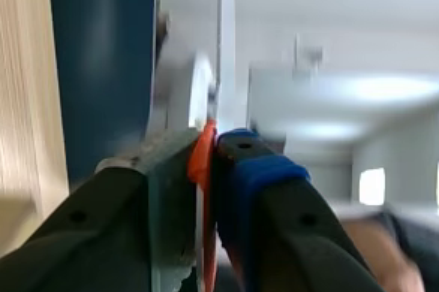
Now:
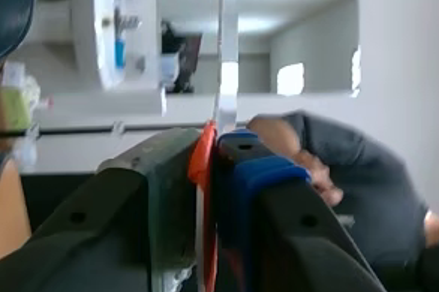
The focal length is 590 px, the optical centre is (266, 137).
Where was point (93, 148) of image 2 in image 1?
hidden
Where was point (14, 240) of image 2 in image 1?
out of view
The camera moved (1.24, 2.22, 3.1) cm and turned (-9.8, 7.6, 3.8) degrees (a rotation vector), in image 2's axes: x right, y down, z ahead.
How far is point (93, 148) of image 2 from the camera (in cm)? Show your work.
Same point in image 1: hidden, so can't triangulate
Depth by eye ≈ 230.3 cm
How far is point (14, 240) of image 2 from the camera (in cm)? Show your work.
Same point in image 1: out of view, so can't triangulate
Depth by eye ≈ 74.8 cm
